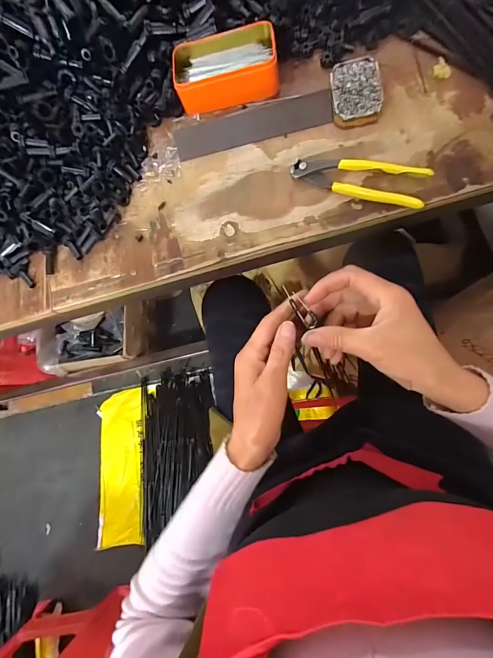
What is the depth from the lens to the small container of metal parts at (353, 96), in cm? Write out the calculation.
Opposite edges: (356, 58), (356, 126)
Actual size across the view ≈ 8.9 cm
Size in pixels = 126 - 58 = 68 px
Focal length ≈ 320 px
Distance = focal length × actual size / size in pixels = 320 × 8.9 / 68 = 41.9 cm
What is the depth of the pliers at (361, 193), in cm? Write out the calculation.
Opposite edges: (293, 179), (421, 199)
Actual size across the view ≈ 15.9 cm
Size in pixels = √((421 - 293)² + (199 - 179)²) = 130 px
Distance = focal length × actual size / size in pixels = 320 × 15.9 / 130 = 39.1 cm
